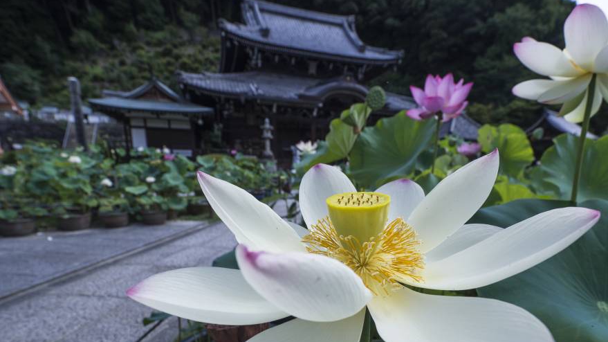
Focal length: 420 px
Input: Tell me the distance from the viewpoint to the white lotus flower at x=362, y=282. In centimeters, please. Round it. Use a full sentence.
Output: The range from the camera to the white lotus flower at x=362, y=282 is 23 cm.
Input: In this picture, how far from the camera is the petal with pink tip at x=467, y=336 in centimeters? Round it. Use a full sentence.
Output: The scene depth at the petal with pink tip at x=467, y=336 is 20 cm.
